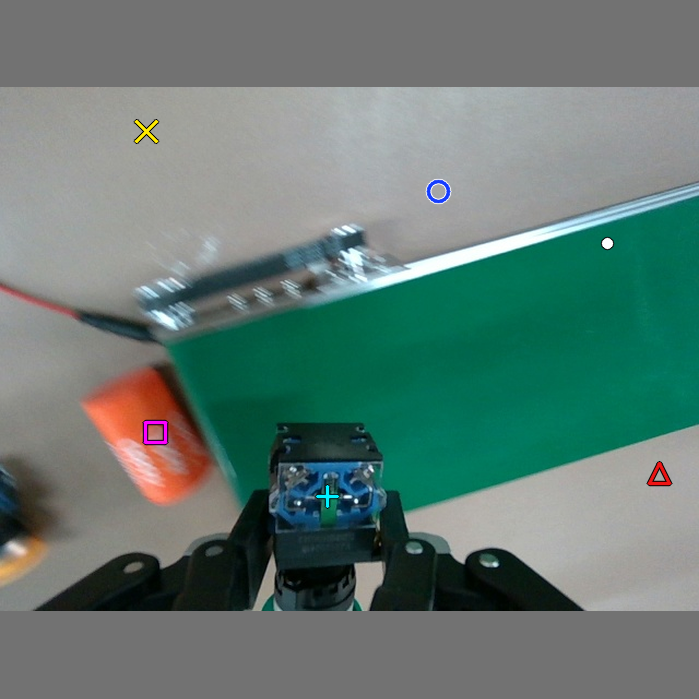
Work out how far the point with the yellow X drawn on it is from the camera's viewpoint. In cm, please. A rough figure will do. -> 24 cm
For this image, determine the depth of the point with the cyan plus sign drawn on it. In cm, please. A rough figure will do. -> 13 cm
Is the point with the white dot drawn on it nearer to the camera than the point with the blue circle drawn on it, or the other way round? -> The point with the white dot drawn on it
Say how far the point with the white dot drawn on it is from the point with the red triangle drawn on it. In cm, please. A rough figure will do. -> 27 cm
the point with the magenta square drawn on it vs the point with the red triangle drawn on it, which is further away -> The point with the red triangle drawn on it
